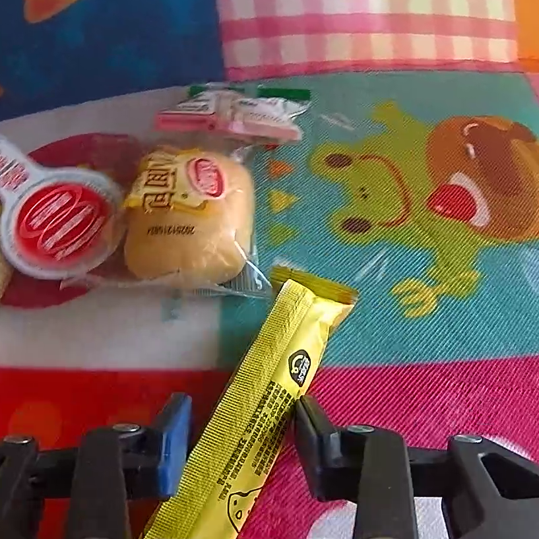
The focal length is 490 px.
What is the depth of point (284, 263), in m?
0.216
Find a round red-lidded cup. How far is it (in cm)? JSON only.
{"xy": [57, 224], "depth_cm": 21.1}
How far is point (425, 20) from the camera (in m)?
0.265
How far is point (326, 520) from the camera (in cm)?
14.5
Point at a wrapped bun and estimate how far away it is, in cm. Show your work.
Pixel: (192, 221)
Opposite edges: (124, 213), (253, 223)
Apparent size = √((253 − 124)² + (223 − 213)²) = 129 px
Physical size ≈ 5.3 cm
Depth = focal length × physical size ÷ apparent size = 490 × 5.3 ÷ 129 = 20.1 cm
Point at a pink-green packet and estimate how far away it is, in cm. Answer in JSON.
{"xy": [235, 115], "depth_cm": 22.8}
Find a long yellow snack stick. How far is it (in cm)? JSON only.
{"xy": [268, 406], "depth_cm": 13.1}
